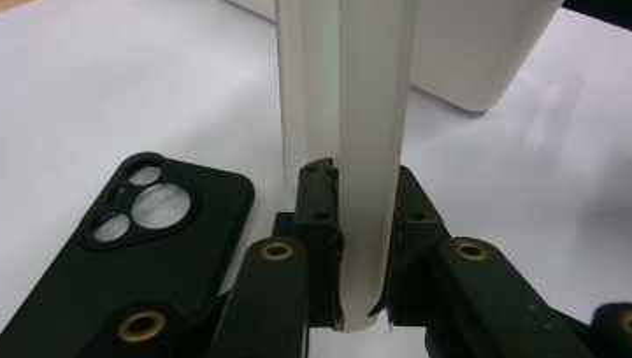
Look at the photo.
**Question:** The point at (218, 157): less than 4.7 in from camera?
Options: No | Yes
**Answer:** No

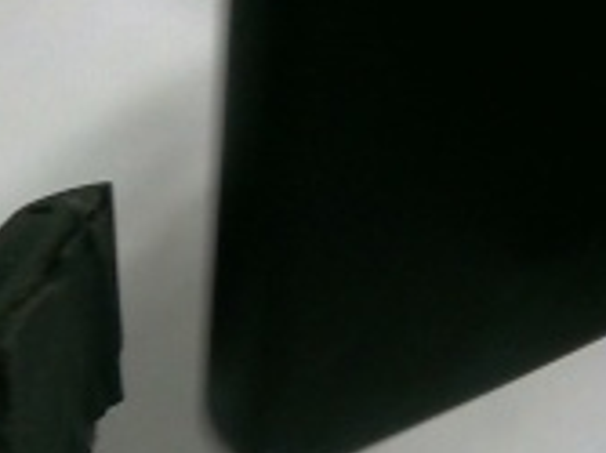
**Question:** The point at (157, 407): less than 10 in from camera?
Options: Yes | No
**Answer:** Yes

